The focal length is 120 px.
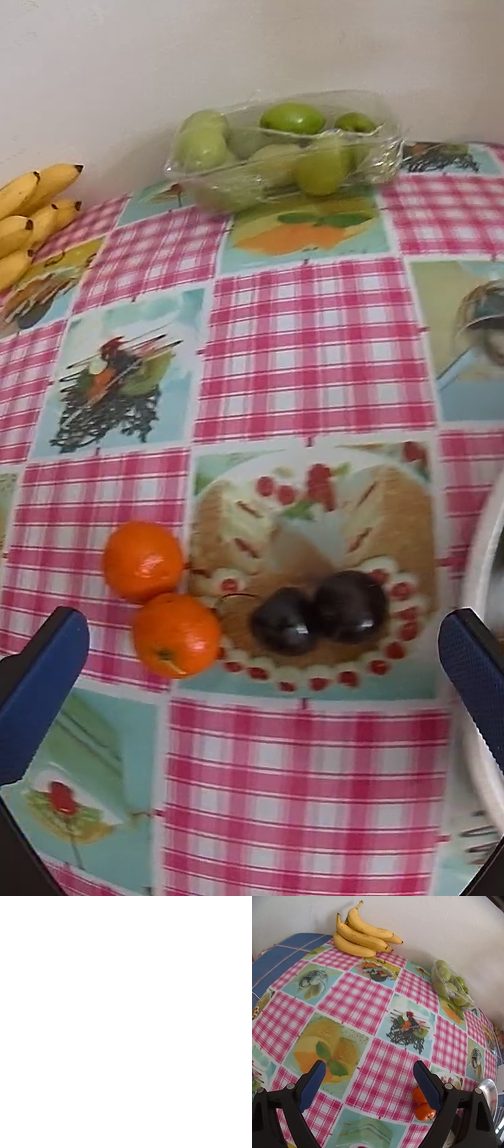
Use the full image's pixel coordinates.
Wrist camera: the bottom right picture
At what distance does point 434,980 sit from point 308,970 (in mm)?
353

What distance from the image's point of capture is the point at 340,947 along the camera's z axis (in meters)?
0.308

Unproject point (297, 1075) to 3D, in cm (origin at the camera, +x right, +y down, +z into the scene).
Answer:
(-12.8, 8.5, 14.4)

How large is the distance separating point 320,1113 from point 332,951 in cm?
42.3

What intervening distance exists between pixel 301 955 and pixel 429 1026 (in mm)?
431

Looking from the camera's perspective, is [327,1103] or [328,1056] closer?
[327,1103]

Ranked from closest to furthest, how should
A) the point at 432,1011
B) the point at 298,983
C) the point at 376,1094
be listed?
the point at 376,1094, the point at 298,983, the point at 432,1011

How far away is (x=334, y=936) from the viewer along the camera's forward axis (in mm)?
299

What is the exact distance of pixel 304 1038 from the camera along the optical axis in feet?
0.580

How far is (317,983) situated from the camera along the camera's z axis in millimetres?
239

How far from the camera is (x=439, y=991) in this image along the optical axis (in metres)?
0.309

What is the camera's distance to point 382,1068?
188mm

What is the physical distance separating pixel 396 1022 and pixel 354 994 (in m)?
0.105

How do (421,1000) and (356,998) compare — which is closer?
(356,998)

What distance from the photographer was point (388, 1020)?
235 millimetres

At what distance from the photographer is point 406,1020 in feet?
0.805

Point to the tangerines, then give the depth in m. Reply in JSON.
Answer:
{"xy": [422, 1106], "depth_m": 0.146}

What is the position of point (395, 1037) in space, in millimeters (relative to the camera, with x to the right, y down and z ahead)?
(33, 28, 221)
